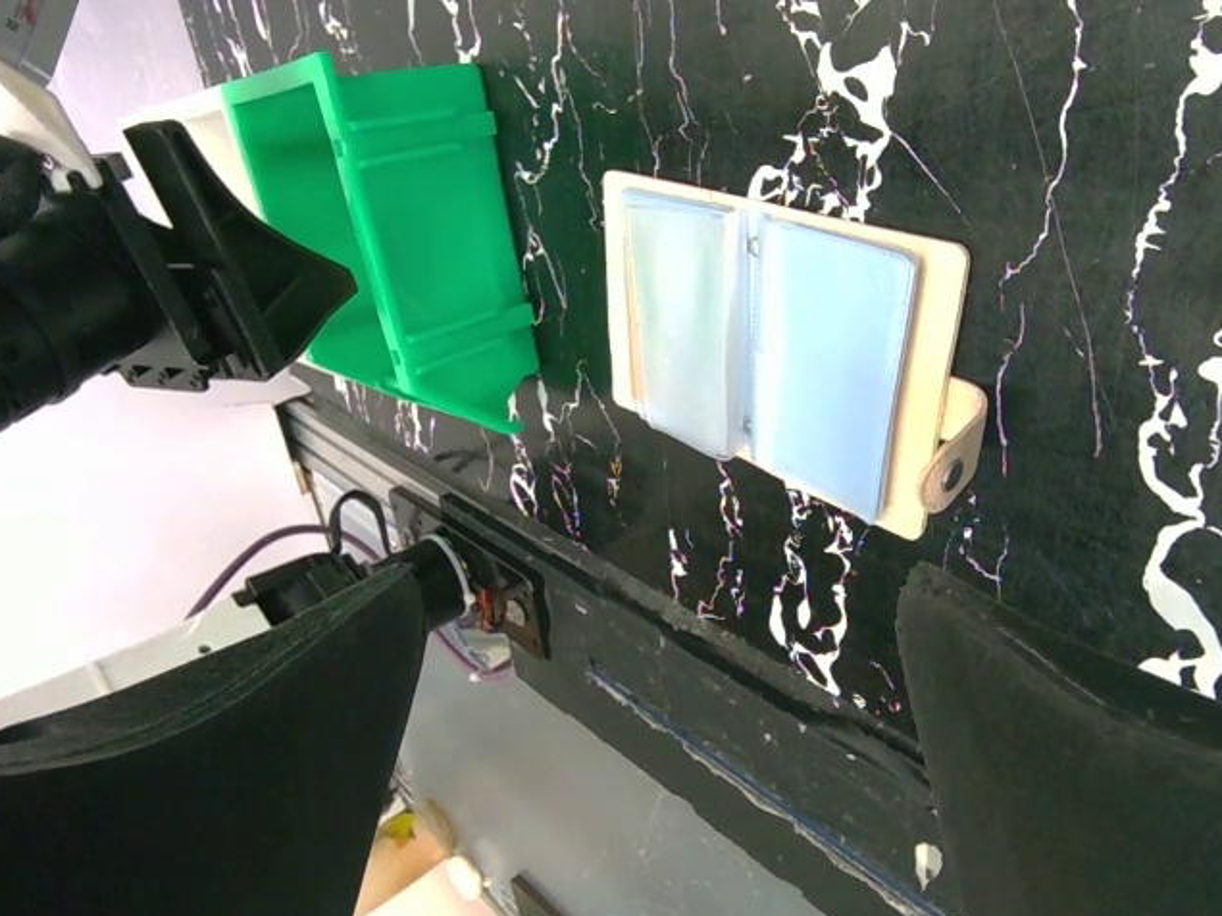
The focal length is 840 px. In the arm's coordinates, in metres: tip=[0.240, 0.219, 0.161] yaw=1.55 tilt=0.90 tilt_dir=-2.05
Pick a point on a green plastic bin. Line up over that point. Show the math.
Green plastic bin: pixel (370, 158)
Spot straight below the gripper: (1046, 363)
Error right in the picture ≈ -0.259 m
Error up in the picture ≈ 0.033 m
Picture right, in the arm's axes = (cos(yaw), sin(yaw)) = (cos(1.55), sin(1.55)) = (0.021, 1.000)
Picture up, in the arm's axes = (-sin(yaw), cos(yaw)) = (-1.000, 0.021)
Move = error right · picture right + error up · picture up = -0.259 · (0.021, 1.000) + 0.033 · (-1.000, 0.021) = (-0.038, -0.258) m
Goal = tip + move = (0.240, 0.219) + (-0.038, -0.258) = (0.202, -0.039) m
Length of the move = √((-0.038)² + (-0.258)²) = 0.261 m
Lined up to begin with (within 0.02 m)? 0.261 ≥ 0.02, so no
